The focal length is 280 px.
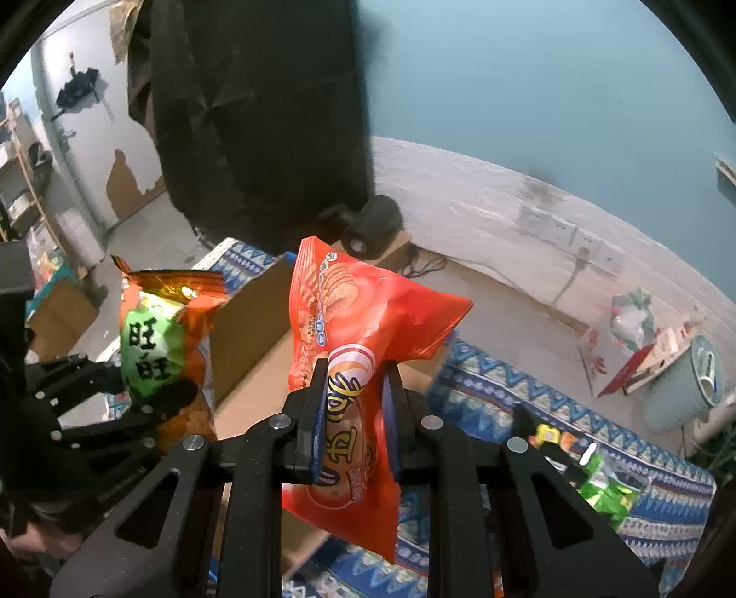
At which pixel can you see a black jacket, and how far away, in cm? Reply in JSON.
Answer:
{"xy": [258, 115], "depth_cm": 50.3}

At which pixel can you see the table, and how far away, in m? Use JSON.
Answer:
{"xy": [552, 414], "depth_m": 0.264}

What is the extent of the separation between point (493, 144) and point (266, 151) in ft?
1.861

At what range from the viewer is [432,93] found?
0.593 meters

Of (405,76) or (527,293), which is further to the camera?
(527,293)

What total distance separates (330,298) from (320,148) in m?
0.706

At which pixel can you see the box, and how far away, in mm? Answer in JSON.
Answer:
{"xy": [248, 331], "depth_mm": 338}

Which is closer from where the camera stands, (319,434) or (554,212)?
(319,434)

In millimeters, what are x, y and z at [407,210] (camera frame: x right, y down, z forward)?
(176, -300, 933)

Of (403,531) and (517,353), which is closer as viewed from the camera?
(403,531)

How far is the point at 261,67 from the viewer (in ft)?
1.432

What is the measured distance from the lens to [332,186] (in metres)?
0.809

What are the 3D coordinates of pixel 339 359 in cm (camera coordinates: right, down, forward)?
(-0.6, 2.3, 10.4)

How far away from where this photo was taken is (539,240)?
0.683 metres

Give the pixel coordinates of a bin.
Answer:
(690, 386)

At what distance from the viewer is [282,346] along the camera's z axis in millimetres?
384

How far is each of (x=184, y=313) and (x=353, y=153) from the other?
0.800 metres

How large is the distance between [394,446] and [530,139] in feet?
2.450

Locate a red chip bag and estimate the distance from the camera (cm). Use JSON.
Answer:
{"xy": [363, 331], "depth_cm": 10.7}

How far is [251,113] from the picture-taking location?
48.9cm

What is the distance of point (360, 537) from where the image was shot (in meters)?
0.091

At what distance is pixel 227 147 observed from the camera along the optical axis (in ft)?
1.631
